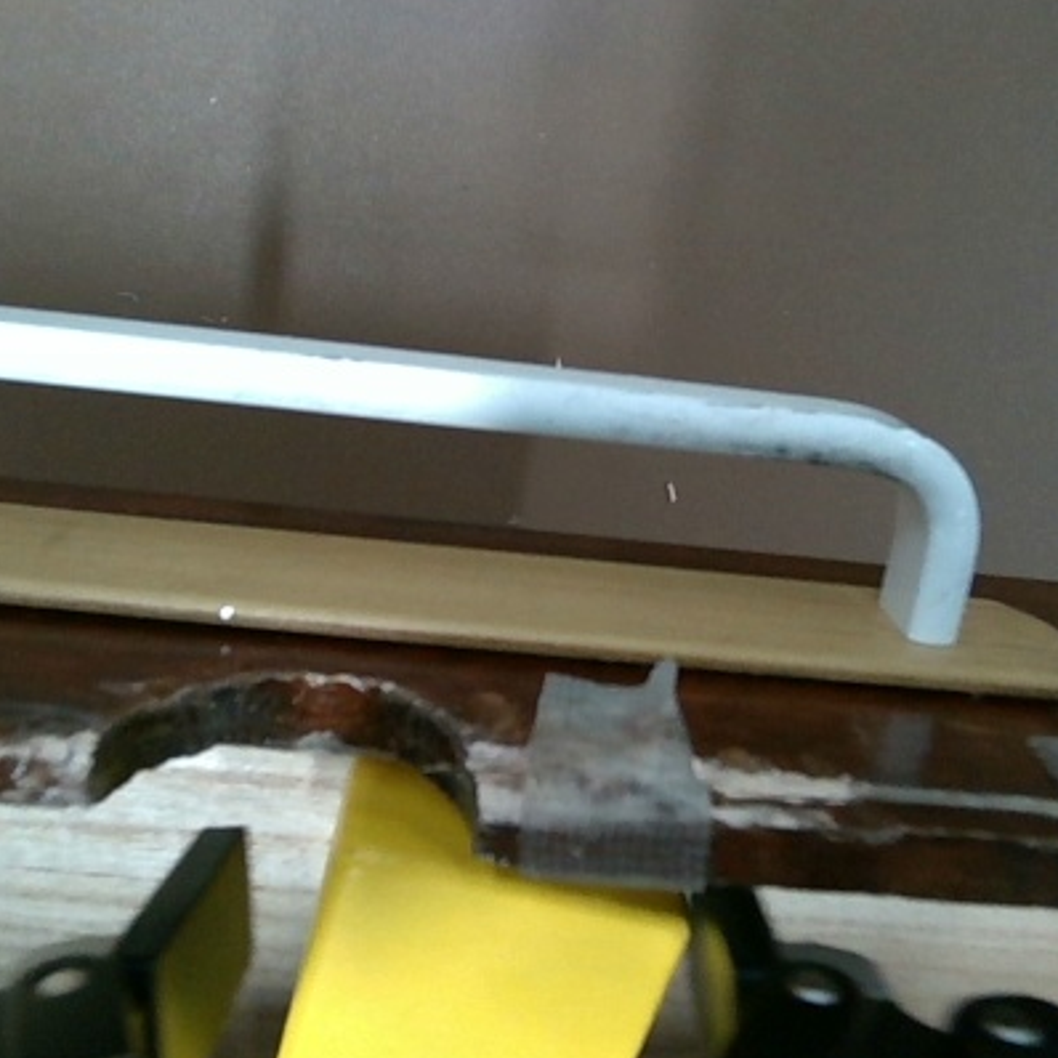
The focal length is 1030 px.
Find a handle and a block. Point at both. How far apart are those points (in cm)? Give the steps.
Handle: pixel (352, 386), depth: about 13.1 cm
Block: pixel (471, 982), depth: about 13.8 cm
Gap across the image: about 8.1 cm
Depth gap = 13.8 - 13.1 = 0.7 cm
Straight-line distance = sqrt(gap across the image^2 + depth gap^2) = sqrt(8.1^2 + 0.7^2) = 8.1 cm
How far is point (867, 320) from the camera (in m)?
0.280
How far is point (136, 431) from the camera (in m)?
0.288
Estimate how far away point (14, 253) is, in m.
0.270
